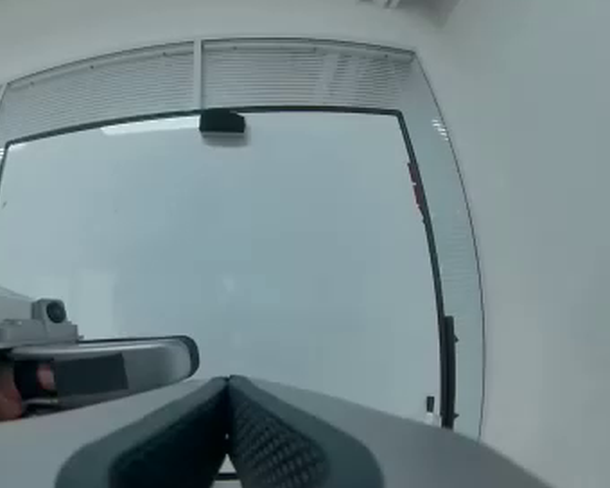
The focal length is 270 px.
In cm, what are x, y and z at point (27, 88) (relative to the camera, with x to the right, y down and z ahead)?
(-141.9, -88.0, 83.9)

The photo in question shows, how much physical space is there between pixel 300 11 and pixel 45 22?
1615 millimetres

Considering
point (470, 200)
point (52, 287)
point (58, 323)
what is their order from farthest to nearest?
point (470, 200)
point (52, 287)
point (58, 323)

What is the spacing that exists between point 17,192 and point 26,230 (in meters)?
0.135

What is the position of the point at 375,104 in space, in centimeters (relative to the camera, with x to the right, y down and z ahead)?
(35.4, -63.9, 122.5)

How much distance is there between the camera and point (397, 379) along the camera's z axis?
24.96 inches

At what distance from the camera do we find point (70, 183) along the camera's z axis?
0.531 metres

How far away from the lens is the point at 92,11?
0.982m

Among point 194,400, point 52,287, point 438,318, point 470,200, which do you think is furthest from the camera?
point 470,200

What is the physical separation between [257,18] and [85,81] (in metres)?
0.950

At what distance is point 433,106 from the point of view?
1.298 metres

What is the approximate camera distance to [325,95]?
1.178 metres

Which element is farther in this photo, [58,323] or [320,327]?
[320,327]

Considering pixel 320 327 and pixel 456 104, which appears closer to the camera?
pixel 320 327

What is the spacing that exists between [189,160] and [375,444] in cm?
68.8

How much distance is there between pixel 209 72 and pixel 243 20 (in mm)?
392

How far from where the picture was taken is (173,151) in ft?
2.018

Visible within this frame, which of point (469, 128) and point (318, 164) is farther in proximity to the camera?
point (469, 128)

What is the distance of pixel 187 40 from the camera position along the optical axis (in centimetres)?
105.8

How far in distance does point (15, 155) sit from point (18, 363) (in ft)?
2.883

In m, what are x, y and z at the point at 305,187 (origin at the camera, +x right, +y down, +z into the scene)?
(0.005, -0.140, 0.675)

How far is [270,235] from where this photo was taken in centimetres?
62.9

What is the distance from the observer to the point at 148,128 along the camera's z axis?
24.09 inches
